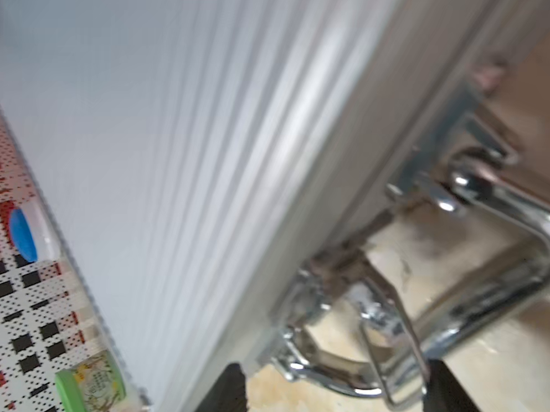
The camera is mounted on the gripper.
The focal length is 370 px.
Input: Range to the loose latch at 393,356?
Output: Estimated at 0.122 metres.
Input: Which side would I find the loose latch at 393,356 on relative to my fingers, left or right?
Output: Right, I think.
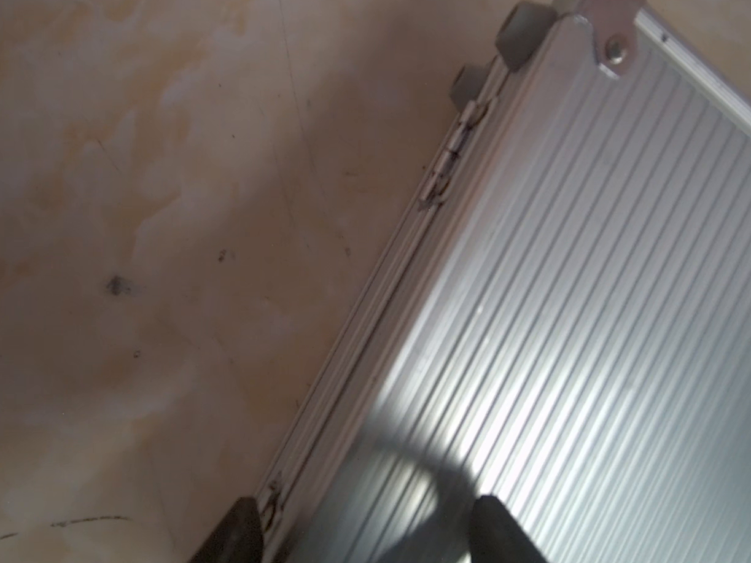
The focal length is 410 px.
Input: Range to the lid at 662,368?
Output: Estimated at 0.102 metres.
Input: Which side would I find the lid at 662,368 on relative to my fingers, left or right?
Output: Right, I think.
